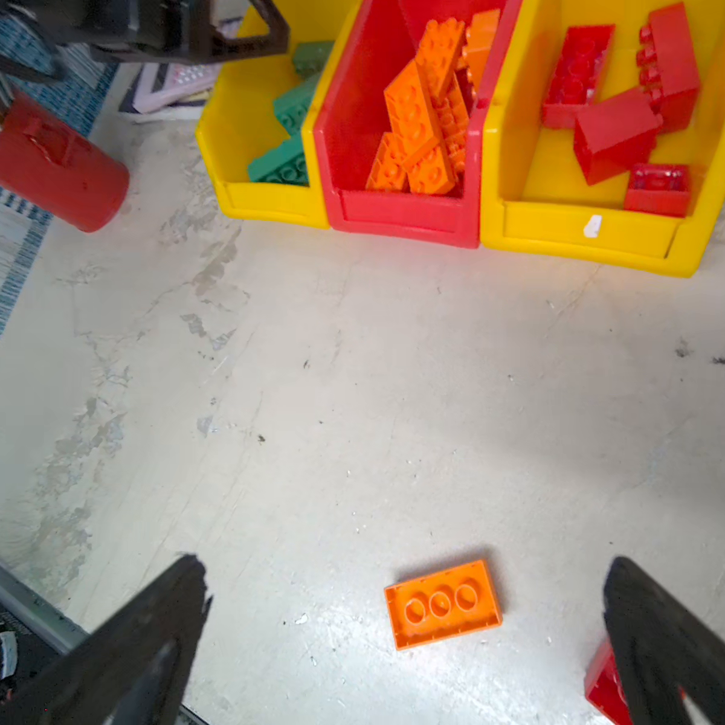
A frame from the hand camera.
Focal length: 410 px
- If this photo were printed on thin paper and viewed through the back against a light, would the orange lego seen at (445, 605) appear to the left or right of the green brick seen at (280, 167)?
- left
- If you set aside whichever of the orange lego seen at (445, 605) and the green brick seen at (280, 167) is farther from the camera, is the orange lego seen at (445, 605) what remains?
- yes
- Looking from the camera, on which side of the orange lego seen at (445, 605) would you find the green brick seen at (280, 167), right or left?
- left
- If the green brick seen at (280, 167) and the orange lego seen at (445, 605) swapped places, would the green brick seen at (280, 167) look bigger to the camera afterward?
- yes
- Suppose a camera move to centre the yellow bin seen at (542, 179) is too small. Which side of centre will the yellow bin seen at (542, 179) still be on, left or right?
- right
